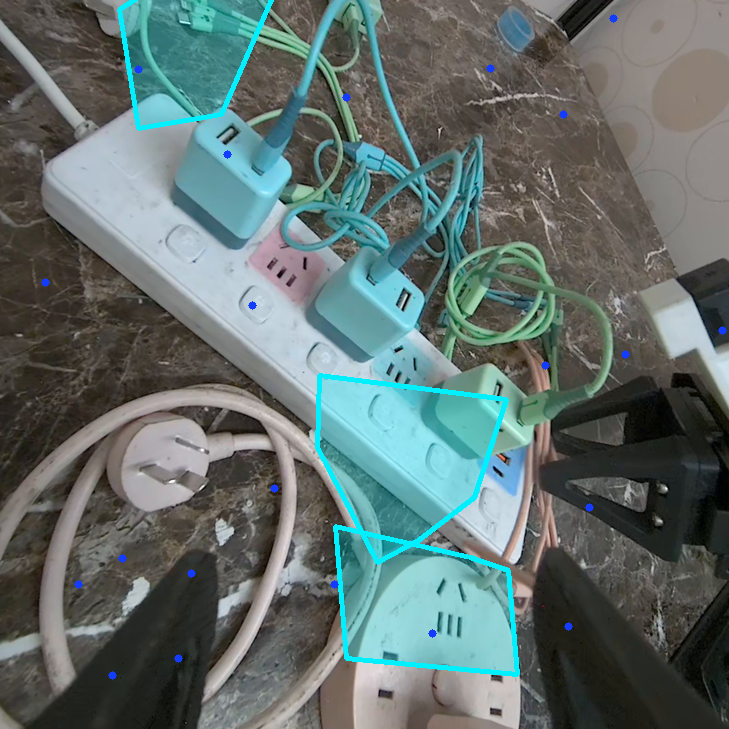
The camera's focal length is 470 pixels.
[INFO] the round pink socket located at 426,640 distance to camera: 9 in
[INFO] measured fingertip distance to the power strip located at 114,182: 8 in
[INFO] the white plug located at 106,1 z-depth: 10 in
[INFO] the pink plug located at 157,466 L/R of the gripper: left
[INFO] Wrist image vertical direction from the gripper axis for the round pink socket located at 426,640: down
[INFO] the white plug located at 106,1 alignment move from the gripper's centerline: left 6 in, then up 5 in
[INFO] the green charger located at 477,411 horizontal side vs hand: right
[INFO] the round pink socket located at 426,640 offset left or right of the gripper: right 1 in
